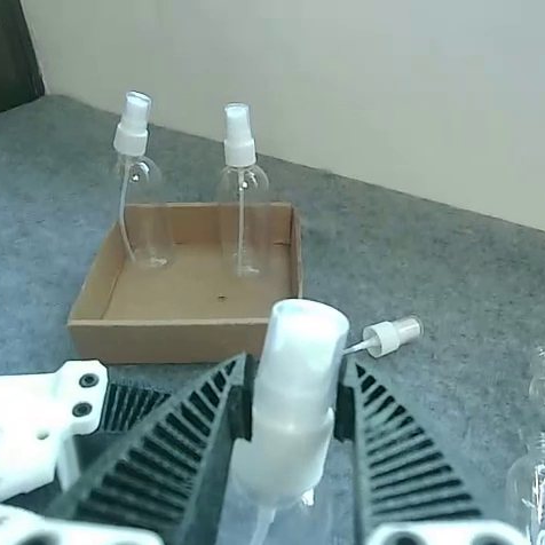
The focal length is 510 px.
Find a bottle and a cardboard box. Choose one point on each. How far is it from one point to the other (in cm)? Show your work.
Bottle: pixel (243, 191), depth ≈ 38.8 cm
Cardboard box: pixel (170, 300), depth ≈ 41.3 cm
Difference in the image plane ≈ 10.3 cm
Depth difference = 41.3 - 38.8 = 2.5 cm
Distance = √(difference in the image plane² + depth difference²) = √(10.3² + 2.5²) = 10.6 cm
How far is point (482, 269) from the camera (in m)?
0.448
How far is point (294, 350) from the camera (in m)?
0.118
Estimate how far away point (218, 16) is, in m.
0.552
